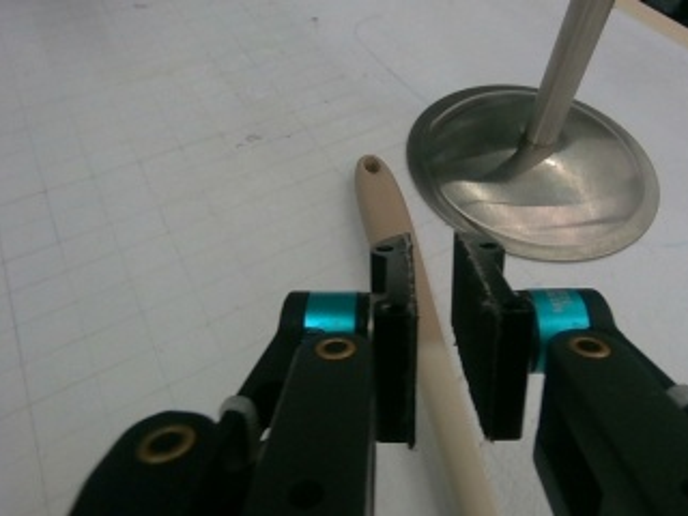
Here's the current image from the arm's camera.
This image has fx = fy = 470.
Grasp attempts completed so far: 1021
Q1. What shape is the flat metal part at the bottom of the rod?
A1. Round, like a disc

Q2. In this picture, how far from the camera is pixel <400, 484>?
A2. 16.9 centimetres

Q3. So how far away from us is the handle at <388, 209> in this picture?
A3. 22.7 centimetres

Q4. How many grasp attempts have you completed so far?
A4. I have completed 1021 grasp attempts so far.

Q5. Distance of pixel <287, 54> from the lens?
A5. 33.7 centimetres

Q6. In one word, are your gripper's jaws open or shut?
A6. Open

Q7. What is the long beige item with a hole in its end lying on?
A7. It is lying on the white surface with faint grid lines.

